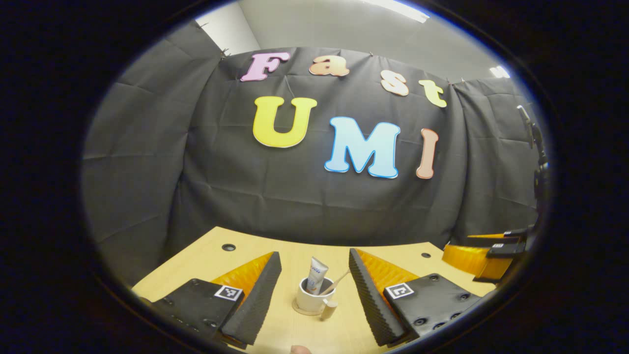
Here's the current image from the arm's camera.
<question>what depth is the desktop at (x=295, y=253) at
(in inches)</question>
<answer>23.1in.</answer>
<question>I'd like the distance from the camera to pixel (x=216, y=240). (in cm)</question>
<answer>54.0cm.</answer>
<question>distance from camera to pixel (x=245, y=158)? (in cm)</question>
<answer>82.9cm.</answer>
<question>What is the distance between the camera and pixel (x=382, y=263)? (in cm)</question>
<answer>10.6cm.</answer>
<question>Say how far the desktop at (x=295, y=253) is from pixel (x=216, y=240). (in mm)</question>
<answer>359mm.</answer>
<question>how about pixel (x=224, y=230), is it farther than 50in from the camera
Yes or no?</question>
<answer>No.</answer>
